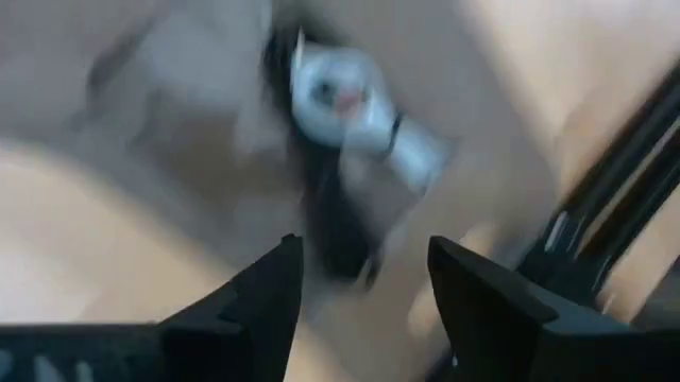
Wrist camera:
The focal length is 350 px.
1. Report the point-to-point distance between pixel (674, 230) and pixel (190, 310). Report lengths in millimetres.
~404 mm.
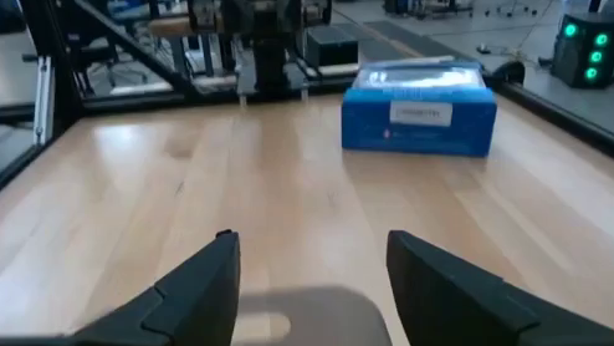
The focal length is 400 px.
2. Report the point-to-point distance between pixel (387, 161) and the table at (313, 283). Report lengths in millimetres.
~211 mm.
